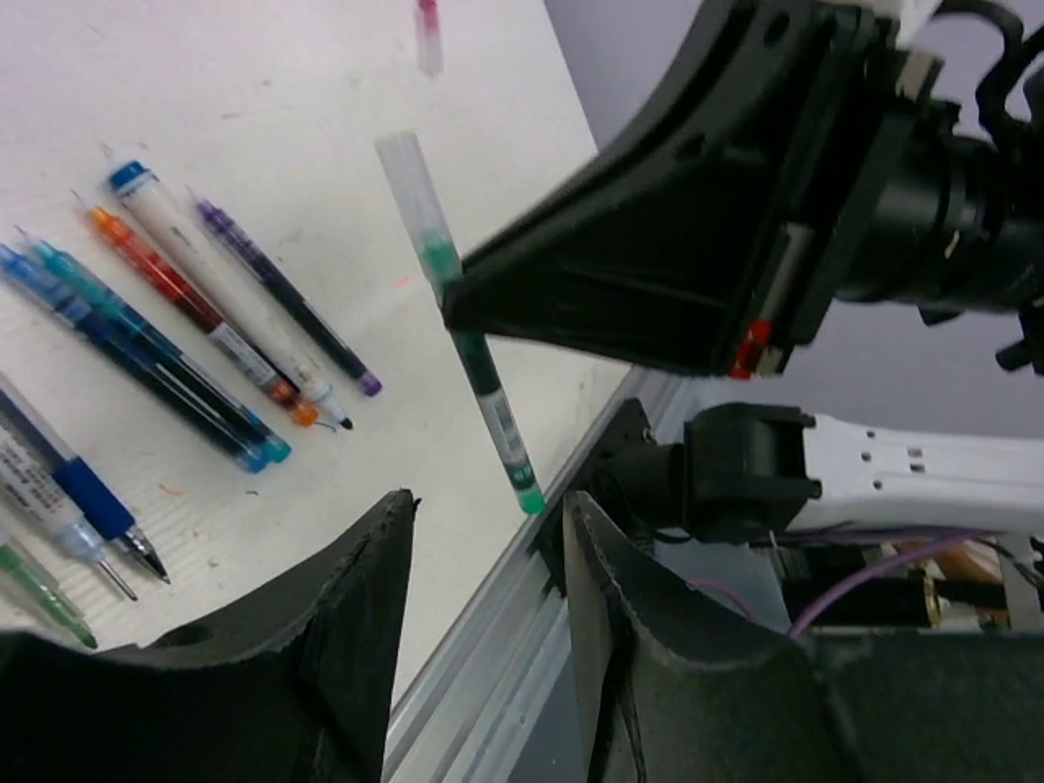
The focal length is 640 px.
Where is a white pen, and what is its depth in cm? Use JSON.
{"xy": [142, 194], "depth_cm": 23.1}
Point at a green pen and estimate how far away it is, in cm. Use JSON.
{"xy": [400, 154], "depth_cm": 16.0}
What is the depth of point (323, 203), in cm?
31.9
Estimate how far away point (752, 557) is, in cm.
77.4
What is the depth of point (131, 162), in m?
0.232
